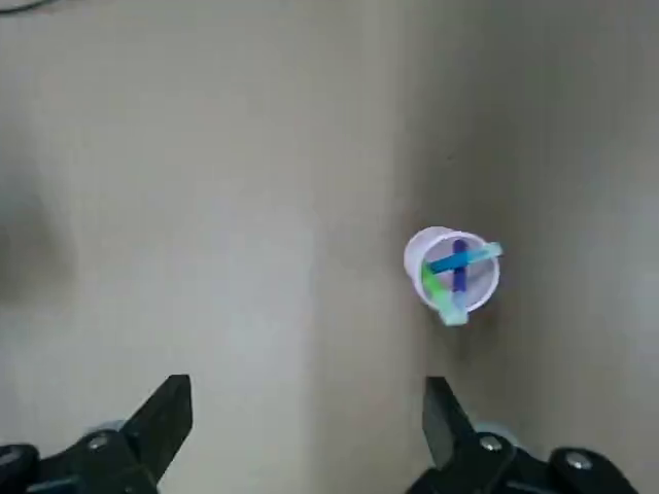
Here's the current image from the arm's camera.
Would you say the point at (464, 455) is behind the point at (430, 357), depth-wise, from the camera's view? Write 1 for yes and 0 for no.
0
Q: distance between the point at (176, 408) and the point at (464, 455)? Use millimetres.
89
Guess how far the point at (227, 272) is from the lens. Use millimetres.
536
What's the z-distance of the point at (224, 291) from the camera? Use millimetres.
541
